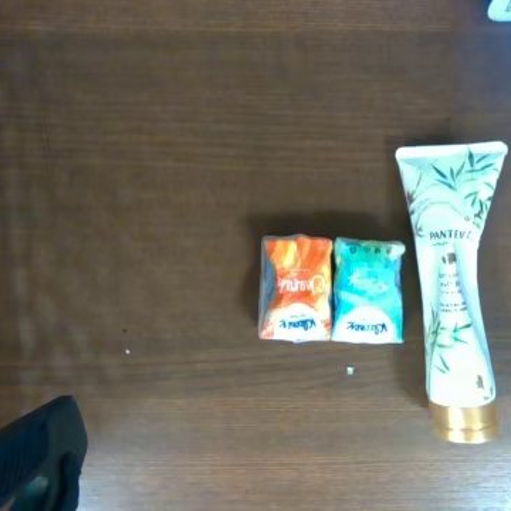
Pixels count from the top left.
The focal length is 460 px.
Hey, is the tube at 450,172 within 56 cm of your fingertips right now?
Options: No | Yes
Yes
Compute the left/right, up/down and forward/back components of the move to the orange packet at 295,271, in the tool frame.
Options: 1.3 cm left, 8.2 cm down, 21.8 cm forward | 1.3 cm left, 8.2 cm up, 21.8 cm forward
1.3 cm left, 8.2 cm down, 21.8 cm forward
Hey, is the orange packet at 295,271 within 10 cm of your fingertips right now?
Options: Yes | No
No
